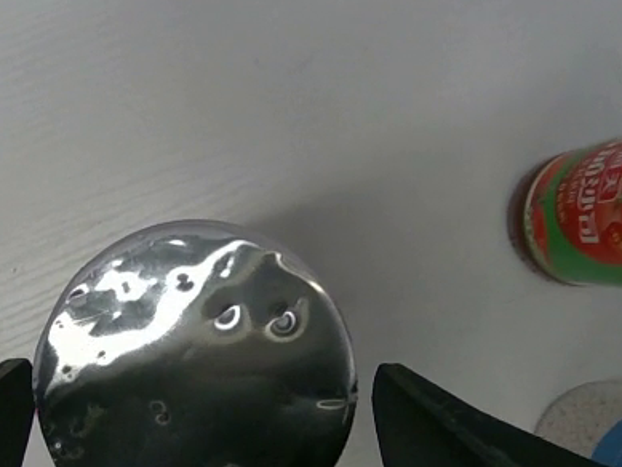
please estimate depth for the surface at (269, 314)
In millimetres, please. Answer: I'd say 106 millimetres.
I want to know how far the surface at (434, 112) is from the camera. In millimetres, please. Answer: The surface at (434, 112) sits about 267 millimetres away.
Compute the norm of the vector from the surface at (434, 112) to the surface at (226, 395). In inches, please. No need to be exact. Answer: About 7 inches.
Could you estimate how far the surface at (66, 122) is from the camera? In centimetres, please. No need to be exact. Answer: Close to 25 centimetres.
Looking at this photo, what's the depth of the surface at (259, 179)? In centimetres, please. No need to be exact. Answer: 26 centimetres from the camera.
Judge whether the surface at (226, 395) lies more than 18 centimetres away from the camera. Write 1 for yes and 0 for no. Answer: 0
